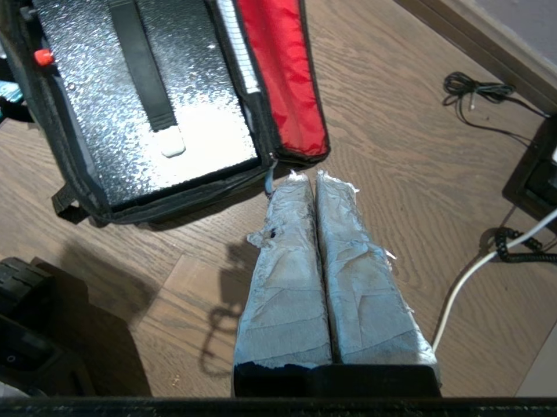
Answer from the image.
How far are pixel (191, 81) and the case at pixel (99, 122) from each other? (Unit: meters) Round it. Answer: I'd say 0.10 m.
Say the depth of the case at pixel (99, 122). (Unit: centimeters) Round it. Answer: Somewhere near 38 cm.
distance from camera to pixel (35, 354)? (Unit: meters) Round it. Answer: Close to 0.33 m.
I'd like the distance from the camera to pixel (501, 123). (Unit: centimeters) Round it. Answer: It's 63 cm away.
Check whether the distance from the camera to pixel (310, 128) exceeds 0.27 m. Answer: yes
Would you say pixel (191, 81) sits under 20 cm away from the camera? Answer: no
